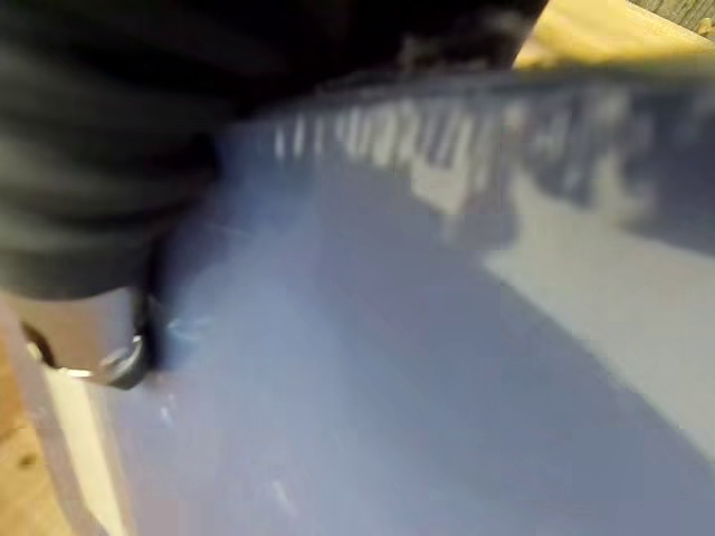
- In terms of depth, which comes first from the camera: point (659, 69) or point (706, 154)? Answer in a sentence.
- From the camera's viewpoint, the closer of point (659, 69) and point (706, 154) is point (706, 154).
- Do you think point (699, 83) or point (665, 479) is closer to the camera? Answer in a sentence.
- Point (699, 83) and point (665, 479) differ in depth, and the closer of them is point (699, 83).
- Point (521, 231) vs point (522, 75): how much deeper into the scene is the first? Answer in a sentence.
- In this image, point (521, 231) is behind point (522, 75) by roughly 45 millimetres.
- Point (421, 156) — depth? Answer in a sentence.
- Seen from the camera, point (421, 156) lies at a depth of 139 millimetres.
